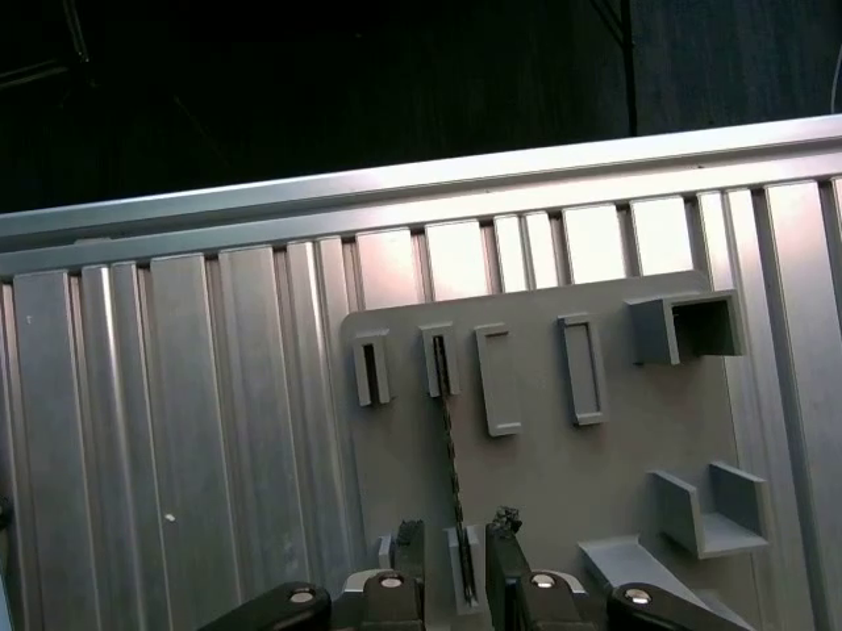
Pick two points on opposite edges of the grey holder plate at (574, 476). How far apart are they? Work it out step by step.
Real span ~ 20.8 cm
Edges: (360, 492), (733, 446)
Span in pixels = sqrt((733 - 360)**2 + (492 - 446)**2) = 376 px
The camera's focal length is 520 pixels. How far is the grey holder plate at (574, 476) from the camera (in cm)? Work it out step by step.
Distance from the camera = focal length * real span / span in pixels = 520 * 20.8 / 376 = 28.8 cm
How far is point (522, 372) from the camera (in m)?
0.288
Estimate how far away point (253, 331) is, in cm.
29.5
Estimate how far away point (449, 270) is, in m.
0.297
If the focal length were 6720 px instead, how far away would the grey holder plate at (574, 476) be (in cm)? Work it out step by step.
Distance from the camera = focal length * real span / span in pixels = 6720 * 20.8 / 376 = 371.7 cm
